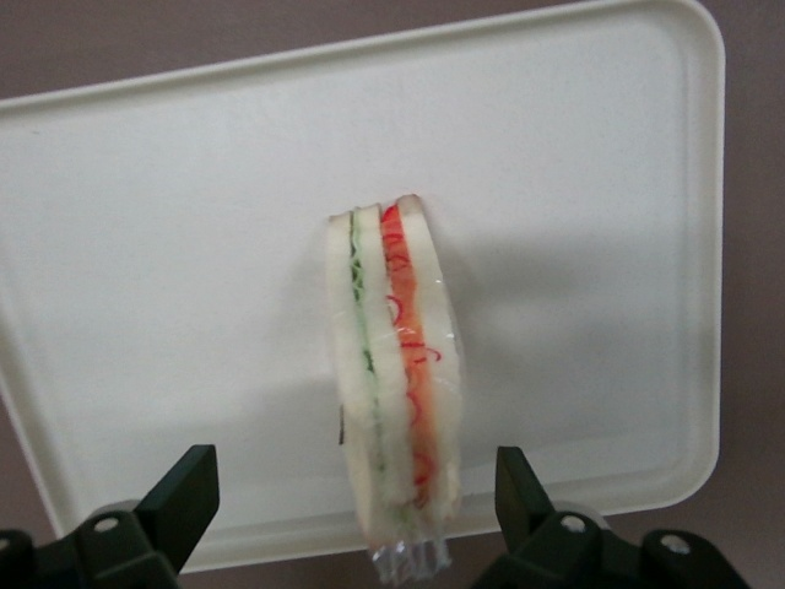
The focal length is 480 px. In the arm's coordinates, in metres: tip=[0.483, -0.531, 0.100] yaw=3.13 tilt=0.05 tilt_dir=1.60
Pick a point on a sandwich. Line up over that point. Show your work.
Sandwich: at (395, 393)
Going straight down, the gripper lands at: (362, 434)
Gap right in the image ≈ 0.012 m
Gap up in the image ≈ 0.013 m
Image right, in the arm's axes = (cos(yaw), sin(yaw)) = (cos(3.13), sin(3.13)) = (-1.000, 0.012)
Image up, in the arm's axes = (-sin(yaw), cos(yaw)) = (-0.012, -1.000)
Move = gap right × image right + gap up × image up = 0.012 × (-1.000, 0.012) + 0.013 × (-0.012, -1.000) = (-0.012, -0.013) m
New position = tip + move = (0.483, -0.531) + (-0.012, -0.013) = (0.471, -0.544) m
Length of the move = √((-0.012)² + (-0.013)²) = 0.018 m
Lined up already (within 0.02 m)? 0.018 < 0.02, so yes
